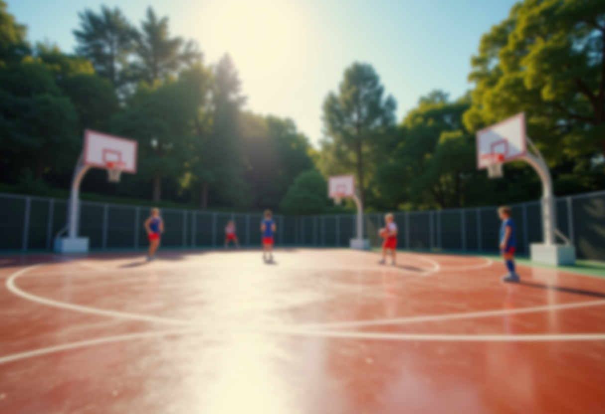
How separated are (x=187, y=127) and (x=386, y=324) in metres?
30.1

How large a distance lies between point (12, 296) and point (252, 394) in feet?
17.1

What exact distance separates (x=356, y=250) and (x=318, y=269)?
10.7 m

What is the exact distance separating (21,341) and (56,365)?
0.92 m

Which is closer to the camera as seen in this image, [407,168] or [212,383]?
[212,383]

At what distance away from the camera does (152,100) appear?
25.9 meters

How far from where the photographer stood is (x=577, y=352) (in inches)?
110

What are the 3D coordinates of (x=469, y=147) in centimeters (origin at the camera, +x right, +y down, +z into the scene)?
(1227, -437, 2189)

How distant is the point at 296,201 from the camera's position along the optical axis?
28.1m

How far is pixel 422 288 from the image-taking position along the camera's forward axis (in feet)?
19.6

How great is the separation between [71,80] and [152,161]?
10.2m

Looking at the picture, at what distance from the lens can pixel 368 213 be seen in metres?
26.5

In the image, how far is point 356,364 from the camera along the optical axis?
8.31 ft

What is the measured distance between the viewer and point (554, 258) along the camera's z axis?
32.6 ft

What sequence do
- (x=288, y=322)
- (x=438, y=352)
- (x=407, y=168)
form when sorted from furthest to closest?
(x=407, y=168) → (x=288, y=322) → (x=438, y=352)

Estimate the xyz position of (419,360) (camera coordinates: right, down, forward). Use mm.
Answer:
(1026, 1349, 2619)

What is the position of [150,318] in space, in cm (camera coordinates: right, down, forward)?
(-193, 140, 376)

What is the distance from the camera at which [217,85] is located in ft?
111

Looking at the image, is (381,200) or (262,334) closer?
(262,334)

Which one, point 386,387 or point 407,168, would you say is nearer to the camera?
point 386,387

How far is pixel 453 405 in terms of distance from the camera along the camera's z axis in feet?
6.33

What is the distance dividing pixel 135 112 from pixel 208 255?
679 inches

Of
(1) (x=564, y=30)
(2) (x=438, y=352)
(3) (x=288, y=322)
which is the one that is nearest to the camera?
(2) (x=438, y=352)
